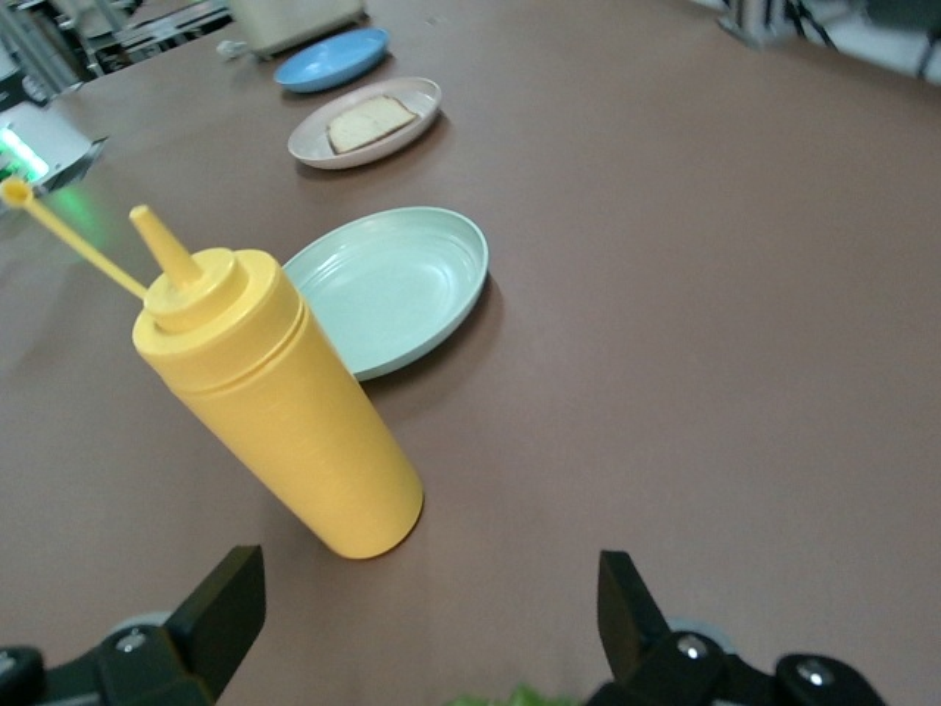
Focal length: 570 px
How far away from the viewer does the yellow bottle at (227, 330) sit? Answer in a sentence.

In camera coordinates, the yellow bottle has a depth of 199 millimeters.

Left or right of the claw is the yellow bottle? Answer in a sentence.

To center on the yellow bottle, the arm must translate left.

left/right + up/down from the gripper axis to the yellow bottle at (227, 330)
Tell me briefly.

Move the gripper 75 millimeters left and 64 millimeters up.

